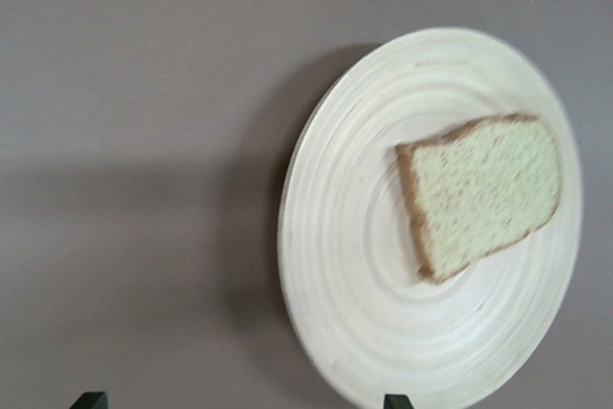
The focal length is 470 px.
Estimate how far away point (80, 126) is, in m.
0.283
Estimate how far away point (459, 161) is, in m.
0.373
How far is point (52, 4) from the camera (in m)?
0.268
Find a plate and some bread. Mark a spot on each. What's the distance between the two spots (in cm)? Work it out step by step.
Plate: at (382, 331), depth: about 38.0 cm
Bread: at (481, 185), depth: about 38.5 cm
Gap in the image plane: about 14.6 cm
Depth gap = 38.5 - 38.0 = 0.5 cm
Straight-line distance = sqrt(gap in the image plane^2 + depth gap^2) = sqrt(14.6^2 + 0.5^2) = 14.6 cm
